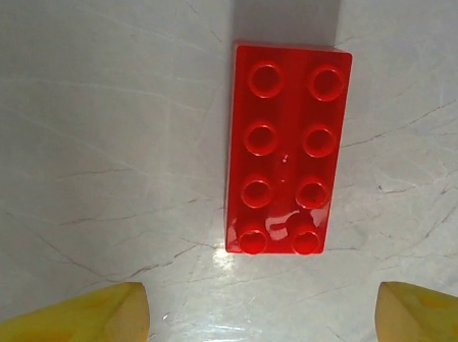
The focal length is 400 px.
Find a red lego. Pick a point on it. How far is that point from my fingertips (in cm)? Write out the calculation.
Where the fingertips would meet: pixel (261, 304), depth ≈ 9.3 cm
Red lego: pixel (290, 91), depth ≈ 10.7 cm
Forward = object depth - fingertip depth = 10.7 - 9.3 = 1.4 cm
Right of the fingertips ≈ 0.8 cm
Down from the fingertips ≈ -5.2 cm
Total distance = √(forward² + right² + down²) = √(1.4² + 0.8² + (-5.2)²) = 5.4 cm
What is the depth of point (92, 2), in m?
0.11
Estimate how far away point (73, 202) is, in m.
0.13
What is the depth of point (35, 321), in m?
0.07
